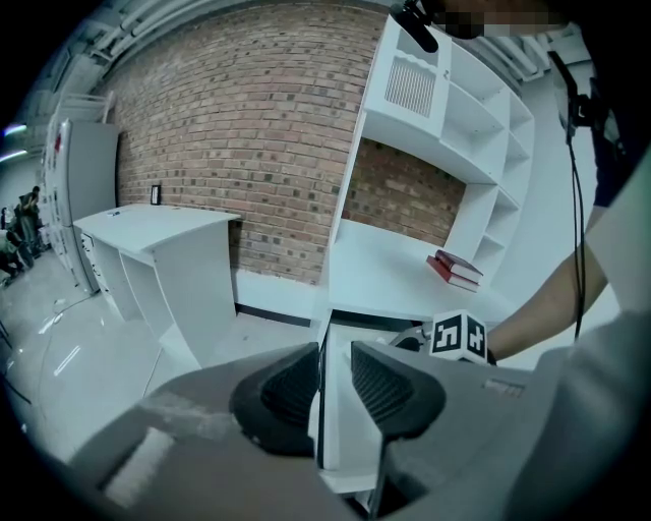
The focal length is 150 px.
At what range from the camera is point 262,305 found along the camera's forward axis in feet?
3.45

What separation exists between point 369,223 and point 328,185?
31.2cm

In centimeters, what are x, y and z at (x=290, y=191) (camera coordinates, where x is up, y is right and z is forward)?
(39.0, -21.2, 77.3)

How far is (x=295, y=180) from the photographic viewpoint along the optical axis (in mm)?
748

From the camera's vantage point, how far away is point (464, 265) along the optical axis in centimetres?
52.6

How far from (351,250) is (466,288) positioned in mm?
497

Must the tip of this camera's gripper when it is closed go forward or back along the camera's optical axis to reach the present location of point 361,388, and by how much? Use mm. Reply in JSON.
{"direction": "back", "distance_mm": 18}

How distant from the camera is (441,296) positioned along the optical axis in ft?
1.27

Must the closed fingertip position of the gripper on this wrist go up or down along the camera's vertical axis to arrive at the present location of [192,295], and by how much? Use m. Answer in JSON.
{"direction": "down", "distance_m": 0.087}

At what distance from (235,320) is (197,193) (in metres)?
0.91

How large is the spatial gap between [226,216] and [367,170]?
792 mm

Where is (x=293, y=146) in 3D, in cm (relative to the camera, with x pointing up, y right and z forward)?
(61.3, -18.7, 67.1)

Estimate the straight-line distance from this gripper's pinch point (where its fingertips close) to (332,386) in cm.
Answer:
21.4

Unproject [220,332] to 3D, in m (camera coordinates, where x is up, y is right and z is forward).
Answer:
(-0.430, -0.683, 0.793)

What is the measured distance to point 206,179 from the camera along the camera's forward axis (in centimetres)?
71.7

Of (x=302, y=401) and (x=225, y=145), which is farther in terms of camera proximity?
(x=225, y=145)

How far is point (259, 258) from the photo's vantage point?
93.6 centimetres

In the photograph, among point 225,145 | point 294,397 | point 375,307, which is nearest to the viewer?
point 294,397

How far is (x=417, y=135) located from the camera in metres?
0.43

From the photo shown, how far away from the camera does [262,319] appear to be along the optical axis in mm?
1084

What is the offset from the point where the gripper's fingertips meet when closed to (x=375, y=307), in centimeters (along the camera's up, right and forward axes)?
(-3.1, 8.0, 17.0)

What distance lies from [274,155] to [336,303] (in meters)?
0.83

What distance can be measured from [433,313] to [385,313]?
13.1 cm

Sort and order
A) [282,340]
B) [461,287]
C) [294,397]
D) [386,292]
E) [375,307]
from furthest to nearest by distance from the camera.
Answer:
1. [282,340]
2. [461,287]
3. [386,292]
4. [375,307]
5. [294,397]

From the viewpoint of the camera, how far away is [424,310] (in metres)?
0.30

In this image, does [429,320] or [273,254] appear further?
[273,254]

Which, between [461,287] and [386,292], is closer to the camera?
[386,292]
